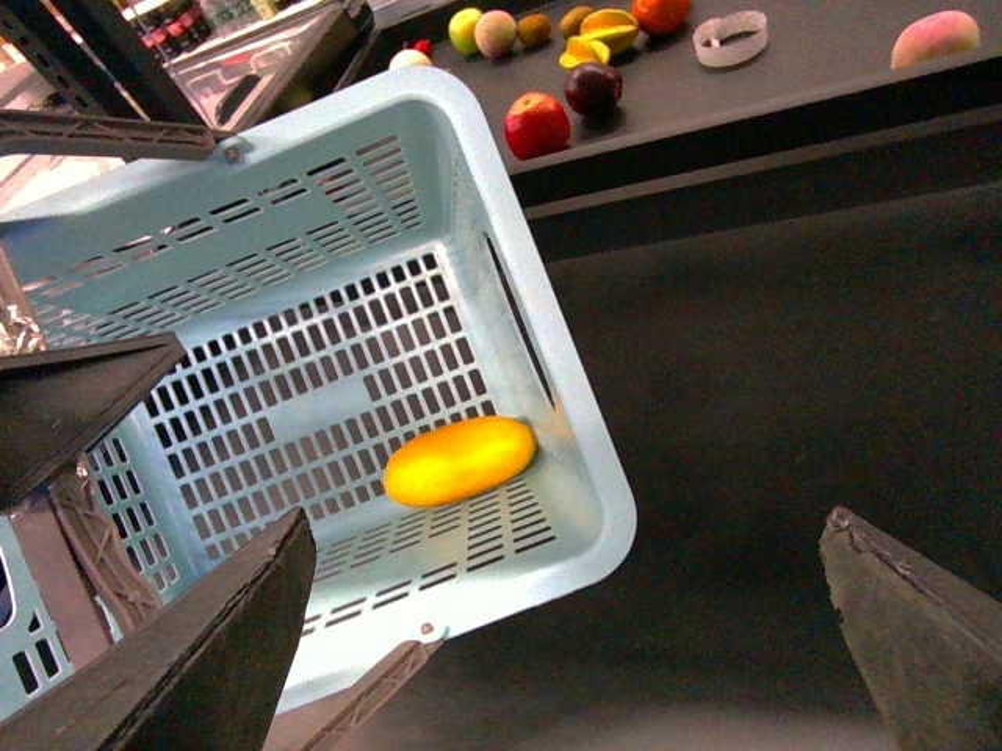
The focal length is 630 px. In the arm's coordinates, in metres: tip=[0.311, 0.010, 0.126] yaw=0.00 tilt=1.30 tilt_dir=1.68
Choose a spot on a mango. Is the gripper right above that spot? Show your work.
Mango: at (457, 460)
Going straight down, the gripper lands: below the image
Error right in the image ≈ -0.144 m
Error up in the image ≈ 0.220 m
Image right, in the arm's axes = (cos(yaw), sin(yaw)) = (cos(0.00), sin(0.00)) = (1.000, 0.000)
Image up, in the arm's axes = (-sin(yaw), cos(yaw)) = (0.000, 1.000)
Move = error right × image right + error up × image up = -0.144 × (1.000, 0.000) + 0.220 × (0.000, 1.000) = (-0.144, 0.220) m
Target = tip + move = (0.311, 0.010) + (-0.144, 0.220) = (0.167, 0.230) m
Distance to move = √((-0.144)² + 0.220²) = 0.263 m
Lined up (within 0.02 m)? 0.263 ≥ 0.02, so no
